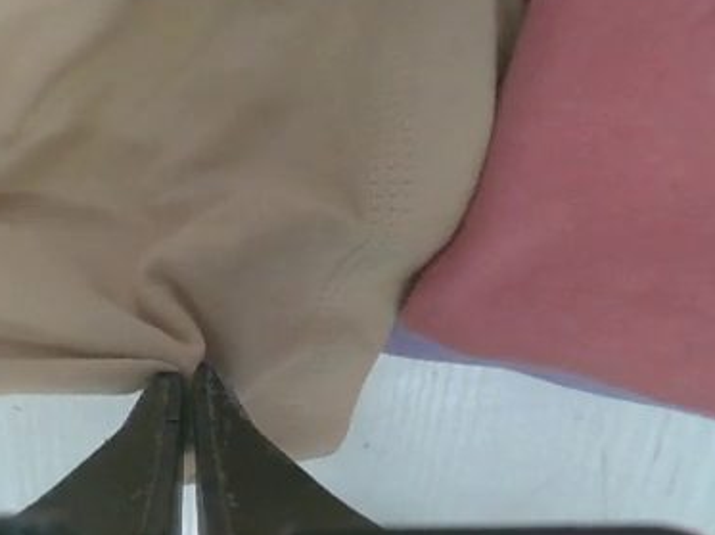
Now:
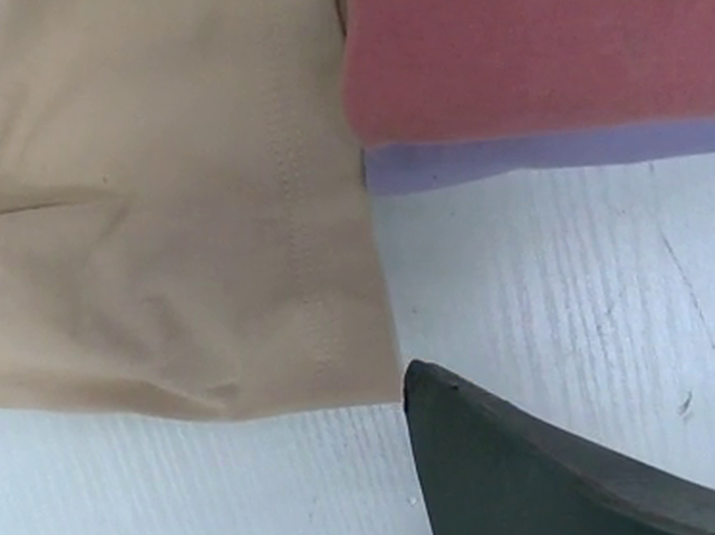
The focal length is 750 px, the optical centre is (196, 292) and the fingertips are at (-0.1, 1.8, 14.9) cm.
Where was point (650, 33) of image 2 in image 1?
[709, 350]
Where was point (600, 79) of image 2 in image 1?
[649, 370]
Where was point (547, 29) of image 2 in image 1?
[623, 315]
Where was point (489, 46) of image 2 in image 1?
[569, 312]
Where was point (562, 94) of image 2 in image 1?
[609, 370]
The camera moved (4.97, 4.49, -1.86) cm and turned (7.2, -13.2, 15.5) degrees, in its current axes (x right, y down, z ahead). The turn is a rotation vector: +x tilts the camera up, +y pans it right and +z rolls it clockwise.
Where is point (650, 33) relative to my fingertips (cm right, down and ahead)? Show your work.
Match in image 1: (709, 350)
Lens distortion: small
Without the rotation = (709, 350) rotated by (-7.2, 13.2, -15.5) degrees = (1030, 269)
Disparity in x = 1030 - 650 = 380 px
Pixels from centre = 1030 - 196 = 834 px
Depth = (focal length × move right - pixels from centre × move ahead) / disparity = (750 × 4.97 - 834 × (-1.86)) / 380 = (3727.5 - (-1551.24)) / 380 = 5278.74 / 380 = 13.9 cm
Right of the camera = (x - centre x) × depth / focal length = (650 - 196) × 13.9 / 750 = 8.4 cm
Down from the camera = (y - centre y) × depth / focal length = (33 - 292) × 13.9 / 750 = -4.8 cm
From the fingertips = (right, down, depth) - fingertips = (8.4, -4.8, 13.9) - (-0.1, 1.8, 14.9) = (8.5, -6.6, -1.0) cm
Between the fingers? no
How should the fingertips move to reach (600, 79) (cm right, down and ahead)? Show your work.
Match in image 1: (649, 370)
Lens distortion: small
Without the rotation = (649, 370) rotated by (-7.2, 13.2, -15.5) degrees = (955, 313)
Disparity in x = 955 - 600 = 355 px
Pixels from centre = 955 - 196 = 759 px
Depth = (focal length × move right - pixels from centre × move ahead) / disparity = (750 × 4.97 - 759 × (-1.86)) / 355 = (3727.5 - (-1411.74)) / 355 = 5139.24 / 355 = 14.5 cm
Right of the camera = (x - centre x) × depth / focal length = (600 - 196) × 14.5 / 750 = 7.8 cm
Down from the camera = (y - centre y) × depth / focal length = (79 - 292) × 14.5 / 750 = -4.1 cm
From the fingertips = (right, down, depth) - fingertips = (7.8, -4.1, 14.5) - (-0.1, 1.8, 14.9) = (7.9, -5.9, -0.4) cm
Between the fingers? no
